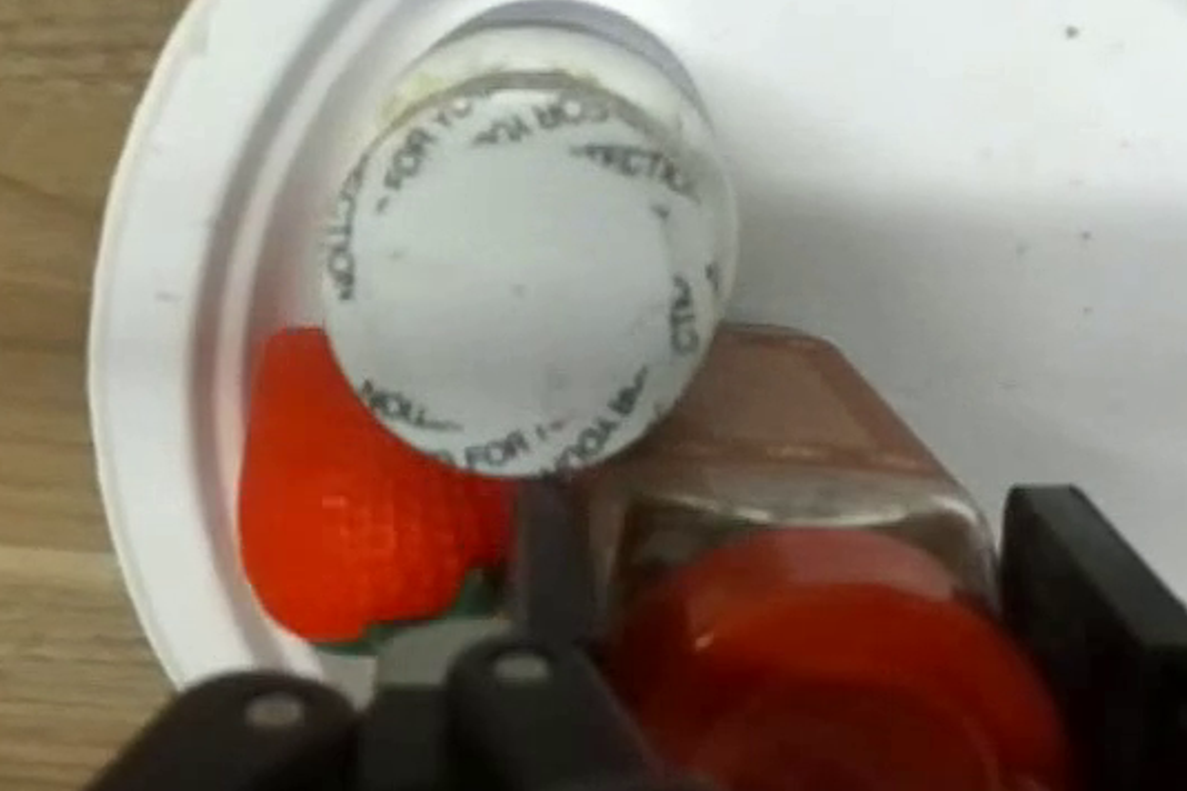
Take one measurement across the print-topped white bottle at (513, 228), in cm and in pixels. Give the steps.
True size ≈ 3.9 cm
Endpoints: (362, 153), (713, 329)
Apparent size = √((713 − 362)² + (329 − 153)²) = 393 px
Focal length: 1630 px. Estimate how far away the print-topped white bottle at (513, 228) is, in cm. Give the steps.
Distance from the camera = focal length × true size ÷ apparent size = 1630 × 3.9 ÷ 393 = 16.2 cm
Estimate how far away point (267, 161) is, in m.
0.224
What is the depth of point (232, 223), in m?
0.227
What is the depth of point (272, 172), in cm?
22.5
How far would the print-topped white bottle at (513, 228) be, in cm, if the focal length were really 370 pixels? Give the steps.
Distance from the camera = focal length × true size ÷ apparent size = 370 × 3.9 ÷ 393 = 3.7 cm
